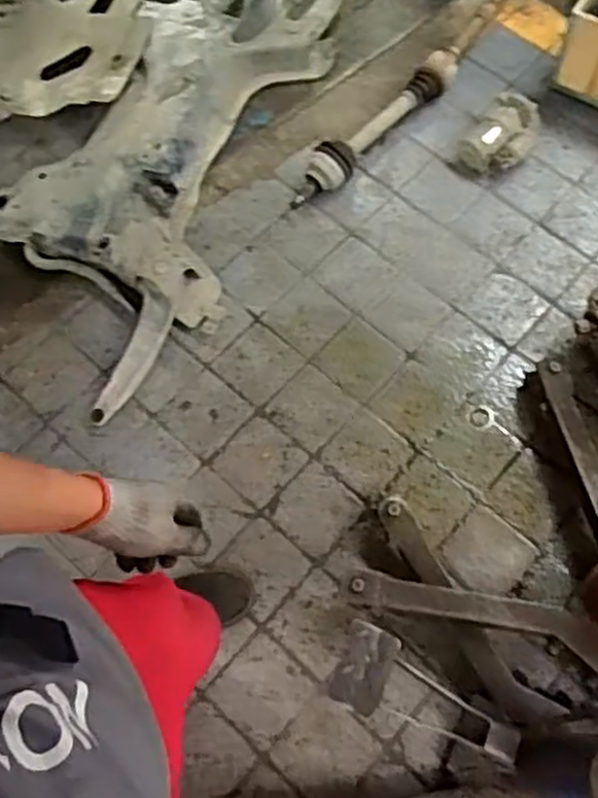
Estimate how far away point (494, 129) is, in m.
1.794
